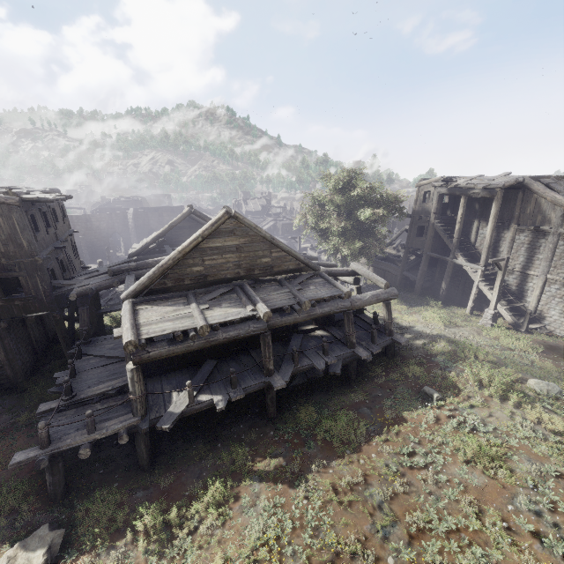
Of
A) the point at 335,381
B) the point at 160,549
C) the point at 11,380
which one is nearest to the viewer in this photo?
the point at 160,549

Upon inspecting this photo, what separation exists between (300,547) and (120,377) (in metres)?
8.48

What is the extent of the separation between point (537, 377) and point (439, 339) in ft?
13.1

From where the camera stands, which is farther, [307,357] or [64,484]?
[307,357]

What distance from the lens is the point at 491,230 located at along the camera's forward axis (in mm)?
19000

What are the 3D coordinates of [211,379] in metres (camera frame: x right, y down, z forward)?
(-2.74, 3.76, 10.88)

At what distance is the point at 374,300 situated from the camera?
42.5 ft

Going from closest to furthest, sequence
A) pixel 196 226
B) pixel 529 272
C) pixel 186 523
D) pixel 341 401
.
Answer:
pixel 186 523 → pixel 341 401 → pixel 529 272 → pixel 196 226

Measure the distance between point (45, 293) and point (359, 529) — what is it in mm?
15973

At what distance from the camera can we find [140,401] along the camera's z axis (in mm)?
8938

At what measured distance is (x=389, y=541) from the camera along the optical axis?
6688 mm

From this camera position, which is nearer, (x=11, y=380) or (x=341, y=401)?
(x=341, y=401)

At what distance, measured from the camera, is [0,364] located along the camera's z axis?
43.9 feet

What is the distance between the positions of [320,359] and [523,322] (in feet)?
48.6

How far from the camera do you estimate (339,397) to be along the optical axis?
12180mm

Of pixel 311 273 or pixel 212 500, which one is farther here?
pixel 311 273

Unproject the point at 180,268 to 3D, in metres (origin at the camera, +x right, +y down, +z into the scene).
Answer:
(-4.02, -0.54, 11.15)

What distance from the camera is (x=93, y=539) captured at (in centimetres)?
738

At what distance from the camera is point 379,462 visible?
8.78 meters

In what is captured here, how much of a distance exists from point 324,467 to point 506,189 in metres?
21.9

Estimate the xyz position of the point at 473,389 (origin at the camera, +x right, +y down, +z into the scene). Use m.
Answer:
(7.44, 4.16, 10.95)

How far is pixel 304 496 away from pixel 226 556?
238 centimetres

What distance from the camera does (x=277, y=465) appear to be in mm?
9102
